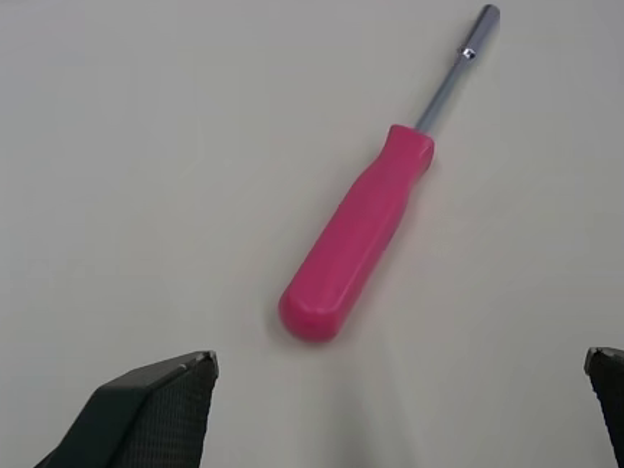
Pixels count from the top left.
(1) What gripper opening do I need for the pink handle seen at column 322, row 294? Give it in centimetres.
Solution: 2.0 cm
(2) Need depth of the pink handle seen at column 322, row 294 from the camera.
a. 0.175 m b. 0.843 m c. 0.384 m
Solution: a
